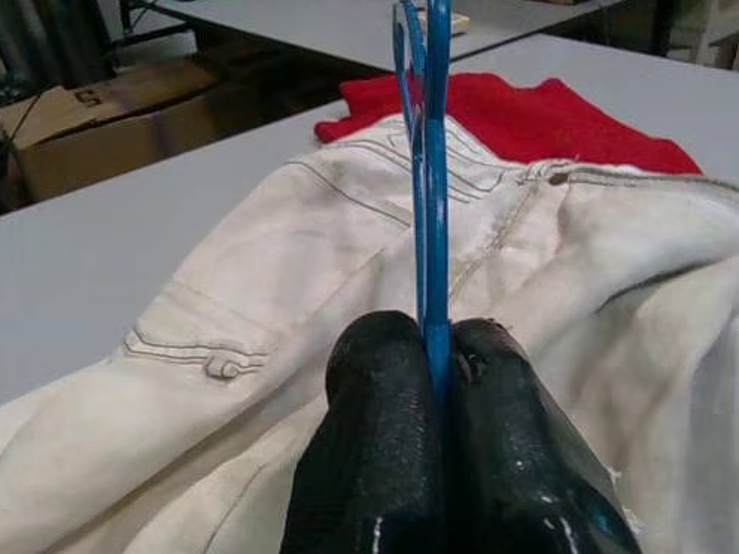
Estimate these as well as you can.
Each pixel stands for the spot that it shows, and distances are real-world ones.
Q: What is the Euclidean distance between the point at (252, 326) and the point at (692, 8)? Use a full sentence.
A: The point at (252, 326) and the point at (692, 8) are 42.2 in apart.
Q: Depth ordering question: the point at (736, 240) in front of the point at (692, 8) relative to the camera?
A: Yep
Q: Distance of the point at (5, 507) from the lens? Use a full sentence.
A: The camera sees the point at (5, 507) at a depth of 7.2 in.
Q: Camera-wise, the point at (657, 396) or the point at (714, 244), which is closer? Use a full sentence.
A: Of the point at (657, 396) and the point at (714, 244), nearest the camera position is the point at (657, 396).
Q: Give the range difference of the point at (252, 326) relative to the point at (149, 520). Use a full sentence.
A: The point at (252, 326) is farther from the camera than the point at (149, 520) by 2.2 in.
